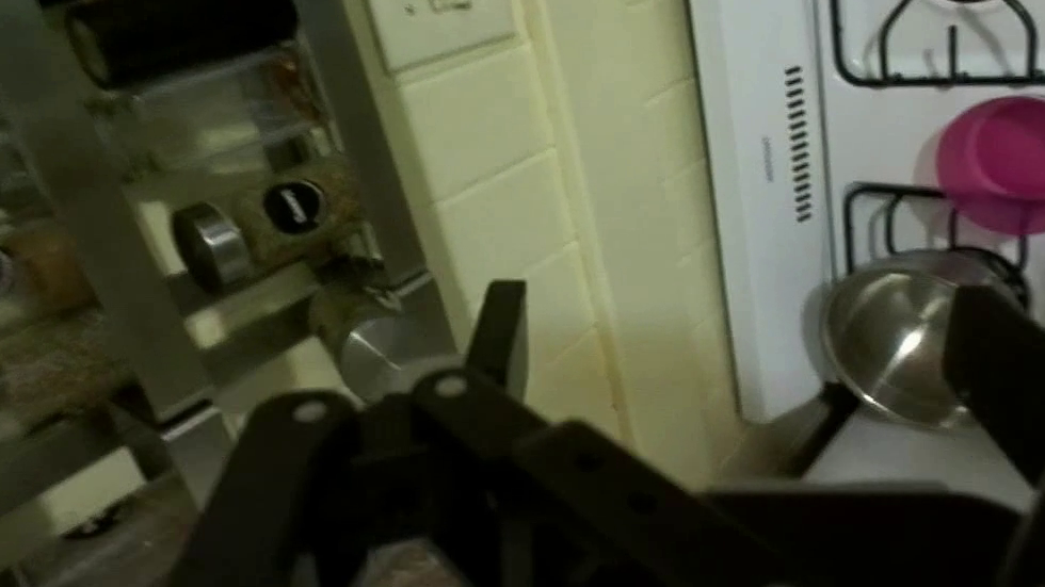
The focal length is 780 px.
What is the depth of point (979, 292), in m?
0.150
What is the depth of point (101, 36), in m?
0.335
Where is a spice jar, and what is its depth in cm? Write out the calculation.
Pixel: (251, 232)
Endpoints: (255, 187), (284, 264)
Size in the image = sqrt((284 - 255)^2 + (264 - 187)^2) = 82 px
Physical size ≈ 4.0 cm
Depth = focal length * physical size / size in the image = 780 * 4.0 / 82 = 38.0 cm
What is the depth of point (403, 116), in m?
0.516
